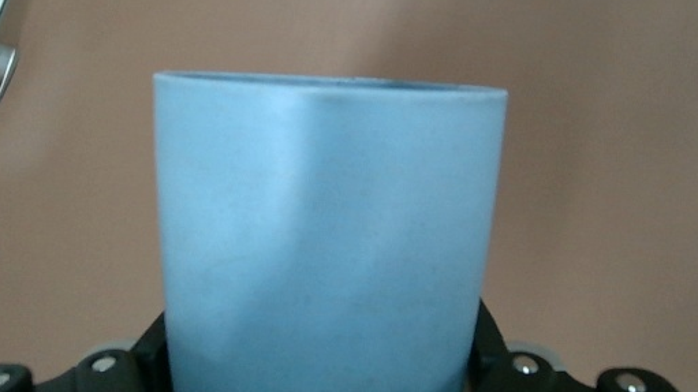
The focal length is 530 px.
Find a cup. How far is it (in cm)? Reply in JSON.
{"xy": [327, 201], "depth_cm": 9.1}
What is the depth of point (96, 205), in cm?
56.7
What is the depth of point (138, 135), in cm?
57.5
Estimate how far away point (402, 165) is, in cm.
9.1
